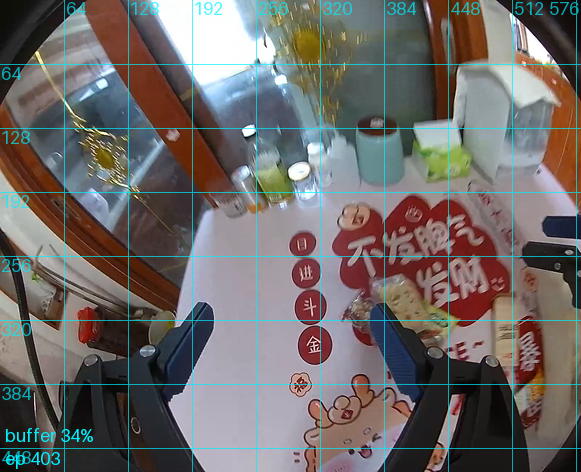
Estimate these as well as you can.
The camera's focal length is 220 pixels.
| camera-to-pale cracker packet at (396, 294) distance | 28.6 centimeters. |
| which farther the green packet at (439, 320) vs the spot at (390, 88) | The spot at (390, 88). |
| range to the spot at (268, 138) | 47.9 centimeters. |
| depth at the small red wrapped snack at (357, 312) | 29.7 centimeters. |
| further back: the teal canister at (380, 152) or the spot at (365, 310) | The teal canister at (380, 152). |
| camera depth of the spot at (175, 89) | 35.5 centimeters. |
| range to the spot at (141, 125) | 43.3 centimeters. |
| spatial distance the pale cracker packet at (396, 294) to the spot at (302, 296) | 15.9 centimeters. |
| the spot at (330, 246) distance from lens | 41.8 centimeters. |
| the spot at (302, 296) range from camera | 37.7 centimeters. |
